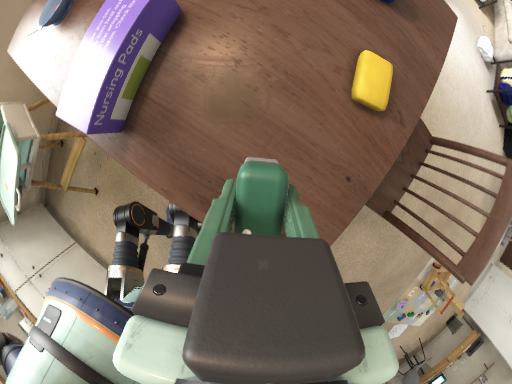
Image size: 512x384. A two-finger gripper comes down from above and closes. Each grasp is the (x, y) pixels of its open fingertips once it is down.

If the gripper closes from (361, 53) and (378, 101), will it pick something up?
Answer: No

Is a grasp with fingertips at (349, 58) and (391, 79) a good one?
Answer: Yes

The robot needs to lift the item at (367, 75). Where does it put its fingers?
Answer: [[343, 84], [384, 113]]

